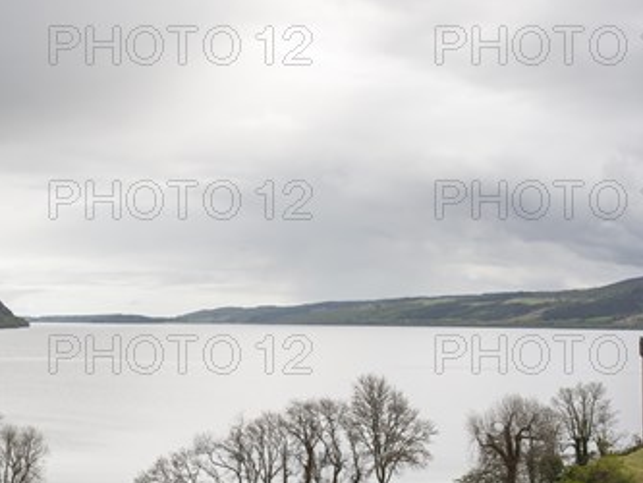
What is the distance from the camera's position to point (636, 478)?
78873mm

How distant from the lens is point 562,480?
3077 inches

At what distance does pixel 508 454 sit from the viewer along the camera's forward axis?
77.4m

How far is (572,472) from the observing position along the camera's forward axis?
7785cm
